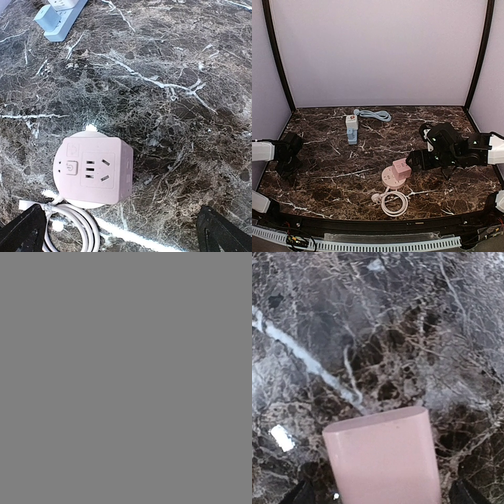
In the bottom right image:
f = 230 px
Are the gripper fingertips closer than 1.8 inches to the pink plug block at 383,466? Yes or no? yes
